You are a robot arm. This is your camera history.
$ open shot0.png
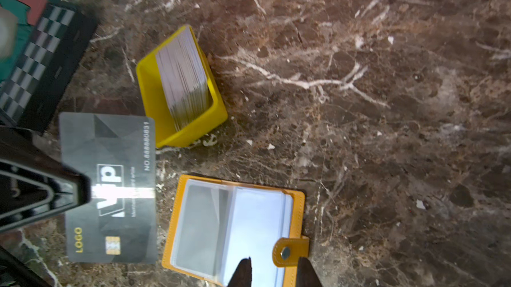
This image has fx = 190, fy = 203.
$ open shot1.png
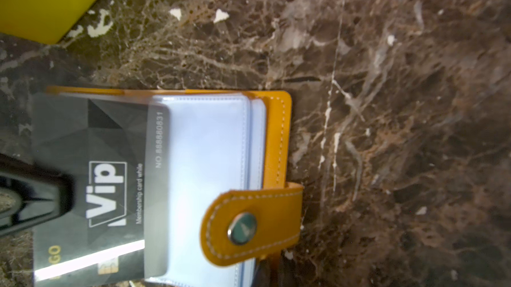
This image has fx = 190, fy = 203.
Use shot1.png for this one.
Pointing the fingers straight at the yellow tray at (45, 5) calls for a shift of 12.5 centimetres to the left and 11.1 centimetres up.
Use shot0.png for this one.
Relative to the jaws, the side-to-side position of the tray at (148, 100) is 15.8 centimetres to the left.
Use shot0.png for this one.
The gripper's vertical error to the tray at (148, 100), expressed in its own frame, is 3.9 centimetres up.
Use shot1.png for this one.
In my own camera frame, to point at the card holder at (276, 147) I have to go up.
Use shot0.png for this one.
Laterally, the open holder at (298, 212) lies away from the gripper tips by 2.7 centimetres to the right.
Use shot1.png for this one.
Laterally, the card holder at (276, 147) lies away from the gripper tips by 0.3 centimetres to the right.
